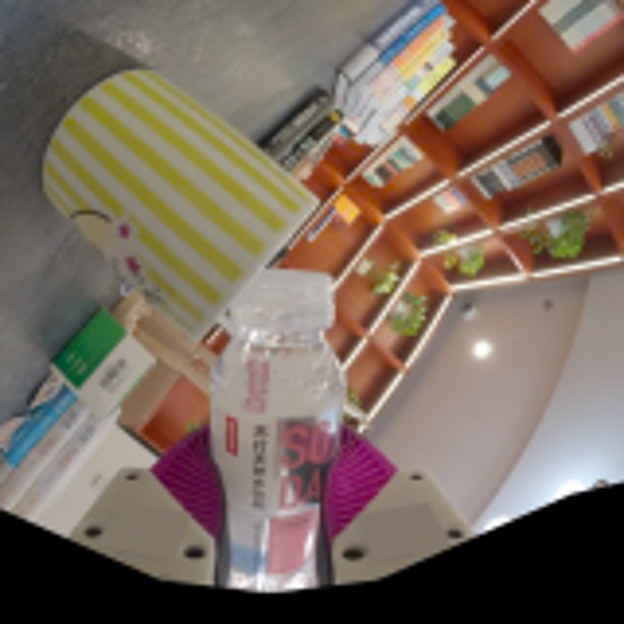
From where the picture was taken, the yellow-and-white striped cup at (169, 193) is about 9 cm away.
The surface at (352, 352) sits 248 cm from the camera.
The green-and-white box at (91, 349) lies at roughly 27 cm from the camera.
